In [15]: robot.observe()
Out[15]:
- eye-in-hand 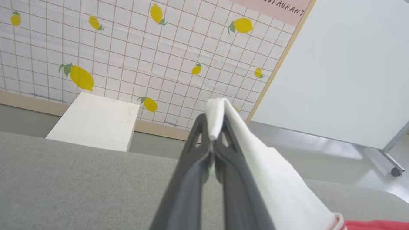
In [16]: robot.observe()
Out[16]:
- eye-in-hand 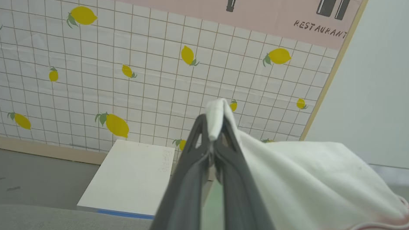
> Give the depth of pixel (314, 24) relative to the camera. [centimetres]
Pixel (314, 24) sits about 61.3 centimetres away.
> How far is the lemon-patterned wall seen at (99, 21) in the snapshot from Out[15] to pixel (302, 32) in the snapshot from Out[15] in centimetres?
Approximately 80.1 centimetres.
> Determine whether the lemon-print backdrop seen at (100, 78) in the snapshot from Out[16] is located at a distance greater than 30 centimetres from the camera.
Yes
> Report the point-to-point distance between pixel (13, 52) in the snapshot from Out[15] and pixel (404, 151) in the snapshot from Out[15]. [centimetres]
~266.8 centimetres
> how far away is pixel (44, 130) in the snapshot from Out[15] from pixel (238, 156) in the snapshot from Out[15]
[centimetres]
Roughly 92.6 centimetres.
